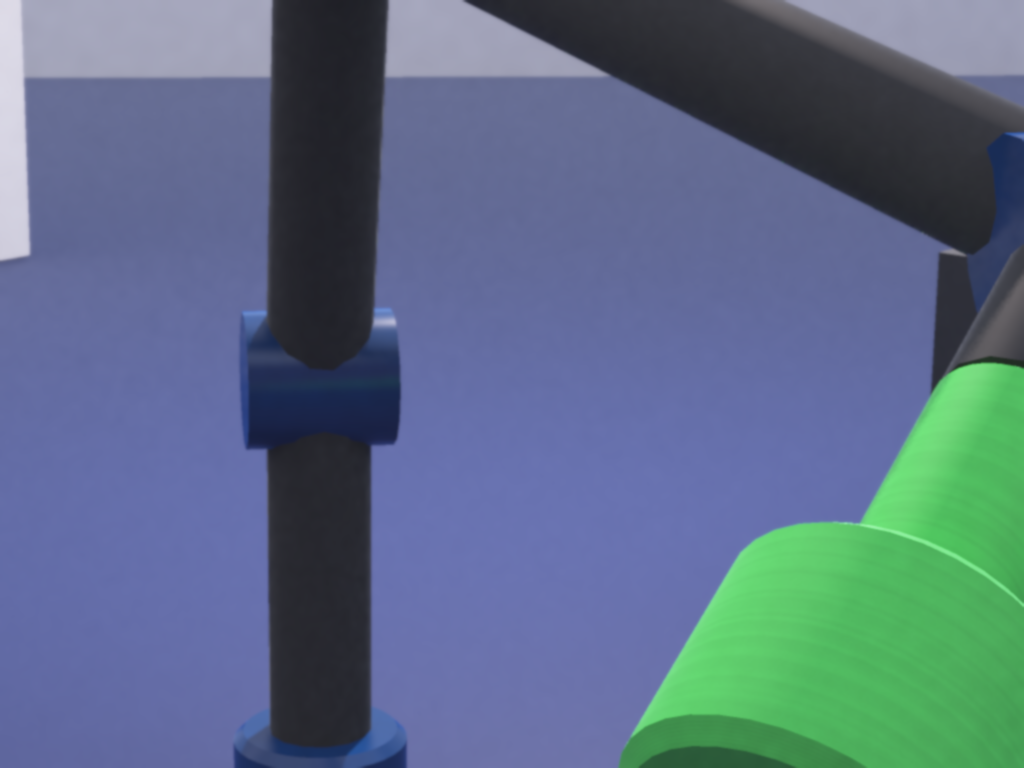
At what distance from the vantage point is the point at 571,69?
12.407ft

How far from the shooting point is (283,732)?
926 millimetres

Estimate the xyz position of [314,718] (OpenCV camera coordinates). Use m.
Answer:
(-0.079, 0.133, 0.920)

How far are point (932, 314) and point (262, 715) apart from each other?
110.9 cm

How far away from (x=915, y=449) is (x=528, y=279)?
5.107 ft

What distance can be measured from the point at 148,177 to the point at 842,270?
88.9 cm

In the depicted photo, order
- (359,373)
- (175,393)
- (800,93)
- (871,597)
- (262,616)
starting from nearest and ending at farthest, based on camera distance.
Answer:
(871,597)
(800,93)
(359,373)
(262,616)
(175,393)

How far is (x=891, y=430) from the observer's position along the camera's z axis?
1565mm

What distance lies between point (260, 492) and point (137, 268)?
29.26 inches

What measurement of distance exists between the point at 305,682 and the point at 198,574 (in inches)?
13.35

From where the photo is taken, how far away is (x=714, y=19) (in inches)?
25.76

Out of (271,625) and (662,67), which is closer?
(662,67)

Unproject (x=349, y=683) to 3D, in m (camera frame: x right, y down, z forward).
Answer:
(-0.065, 0.120, 0.921)

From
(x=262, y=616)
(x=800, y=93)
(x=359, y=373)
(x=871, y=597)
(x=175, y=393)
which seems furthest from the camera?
(x=175, y=393)

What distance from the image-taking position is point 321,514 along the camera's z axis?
0.90 metres

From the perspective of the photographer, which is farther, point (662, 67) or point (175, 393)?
point (175, 393)

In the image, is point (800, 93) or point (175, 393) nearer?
point (800, 93)

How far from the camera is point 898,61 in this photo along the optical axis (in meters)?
0.62

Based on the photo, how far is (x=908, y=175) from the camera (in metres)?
0.60

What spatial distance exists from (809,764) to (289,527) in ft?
1.60

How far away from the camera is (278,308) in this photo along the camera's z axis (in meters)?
0.88

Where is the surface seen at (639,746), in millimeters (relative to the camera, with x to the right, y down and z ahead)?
(26, 73, 466)

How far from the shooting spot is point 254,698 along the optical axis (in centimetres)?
106.8
